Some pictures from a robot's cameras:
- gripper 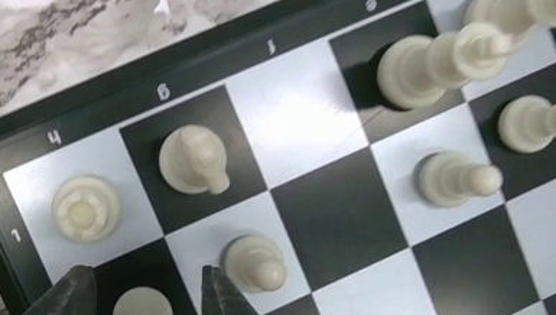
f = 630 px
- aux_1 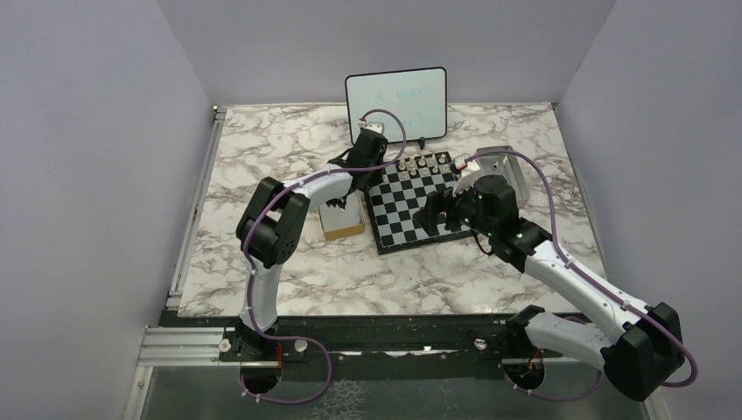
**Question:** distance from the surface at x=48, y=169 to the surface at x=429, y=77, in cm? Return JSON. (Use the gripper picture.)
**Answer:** {"estimate_cm": 10.0}

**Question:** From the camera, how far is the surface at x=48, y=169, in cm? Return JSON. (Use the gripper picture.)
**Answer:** {"estimate_cm": 16.0}

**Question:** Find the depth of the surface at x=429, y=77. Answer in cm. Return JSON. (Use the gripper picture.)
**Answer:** {"estimate_cm": 16.1}

